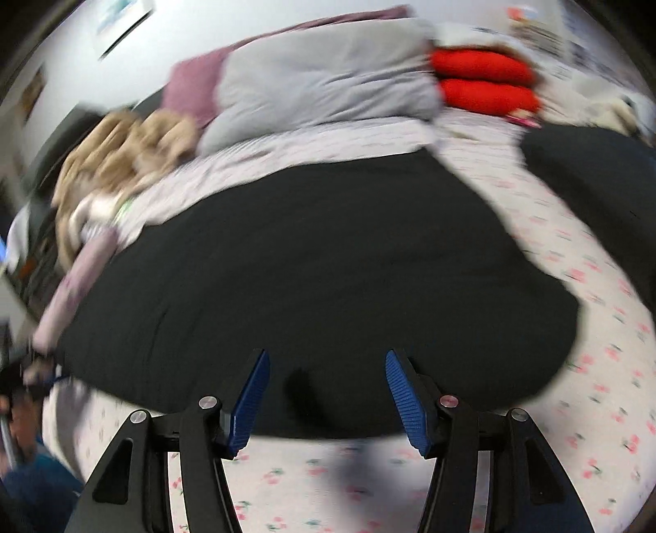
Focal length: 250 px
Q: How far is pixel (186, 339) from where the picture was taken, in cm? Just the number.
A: 20.4
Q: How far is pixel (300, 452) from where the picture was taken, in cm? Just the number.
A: 12.7
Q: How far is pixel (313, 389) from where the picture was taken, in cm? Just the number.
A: 15.3
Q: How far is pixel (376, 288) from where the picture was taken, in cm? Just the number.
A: 19.7
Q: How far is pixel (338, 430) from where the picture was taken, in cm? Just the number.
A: 13.3
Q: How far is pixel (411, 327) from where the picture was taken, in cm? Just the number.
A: 16.4
